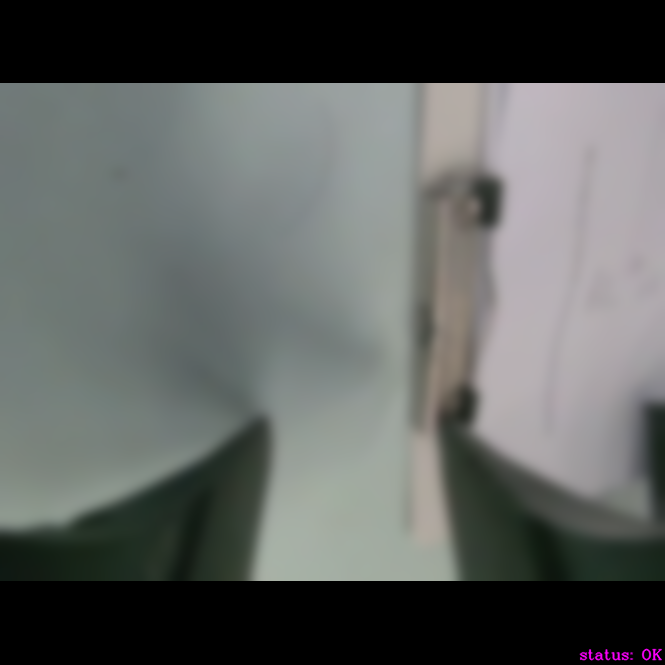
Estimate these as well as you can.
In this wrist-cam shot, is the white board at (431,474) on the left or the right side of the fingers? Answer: right
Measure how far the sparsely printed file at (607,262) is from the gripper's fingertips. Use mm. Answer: 138
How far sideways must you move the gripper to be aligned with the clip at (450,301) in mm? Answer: right 34
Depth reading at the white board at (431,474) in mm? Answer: 195
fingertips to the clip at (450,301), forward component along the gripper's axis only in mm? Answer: 37
